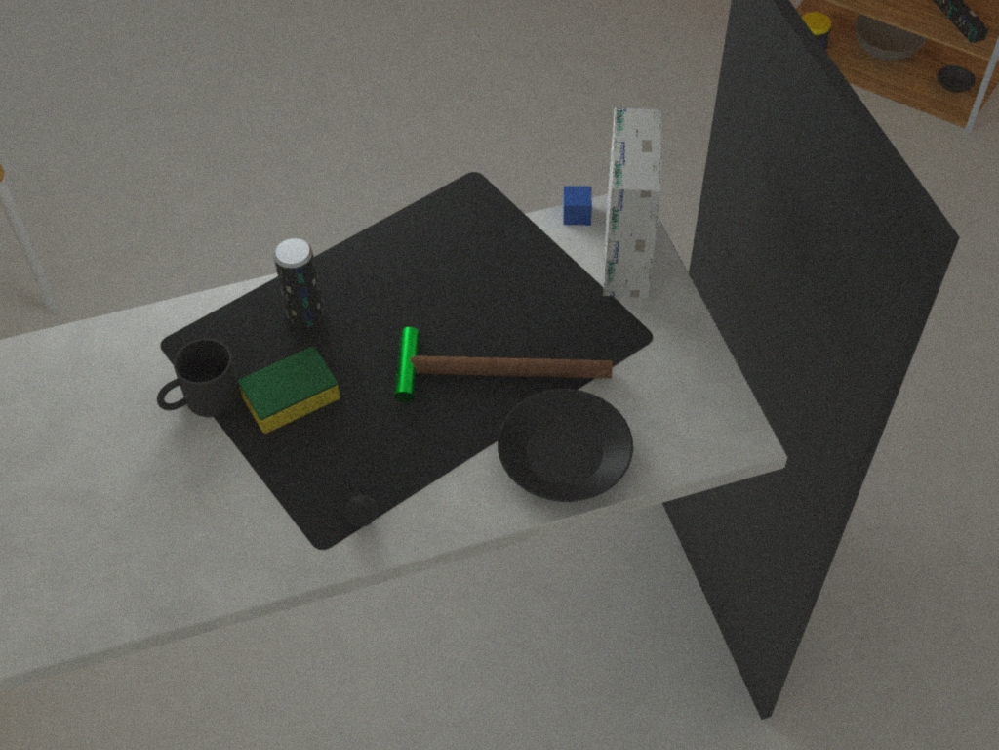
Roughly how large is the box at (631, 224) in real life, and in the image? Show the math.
True size ≈ 26.1 cm
Opposite edges: (626, 296), (640, 110)
Size in pixels = √((640 - 626)² + (296 - 110)²) = 187 px
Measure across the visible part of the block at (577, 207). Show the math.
True size ≈ 5.6 cm
Opposite edges: (577, 187), (577, 225)
Size in pixels = 225 - 187 = 38 px
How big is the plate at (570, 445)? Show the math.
True size ≈ 17.5 cm
Opposite edges: (498, 445), (632, 445)
Size in pixels = 632 - 498 = 134 px
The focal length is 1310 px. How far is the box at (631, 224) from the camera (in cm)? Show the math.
Depth = focal length · true size / size in pixels = 1310 · 26.1 / 187 = 182.8 cm
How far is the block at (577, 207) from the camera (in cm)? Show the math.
Depth = focal length · true size / size in pixels = 1310 · 5.6 / 38 = 193.1 cm
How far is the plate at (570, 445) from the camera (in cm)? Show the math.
Depth = focal length · true size / size in pixels = 1310 · 17.5 / 134 = 171.1 cm
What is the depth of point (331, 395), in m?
1.754
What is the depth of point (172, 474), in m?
1.704
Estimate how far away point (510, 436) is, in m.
1.714
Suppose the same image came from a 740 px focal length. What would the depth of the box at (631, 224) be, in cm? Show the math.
Depth = focal length · true size / size in pixels = 740 · 26.1 / 187 = 103.3 cm
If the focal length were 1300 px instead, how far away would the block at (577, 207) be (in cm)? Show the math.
Depth = focal length · true size / size in pixels = 1300 · 5.6 / 38 = 191.6 cm
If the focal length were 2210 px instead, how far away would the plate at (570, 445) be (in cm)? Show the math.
Depth = focal length · true size / size in pixels = 2210 · 17.5 / 134 = 288.6 cm
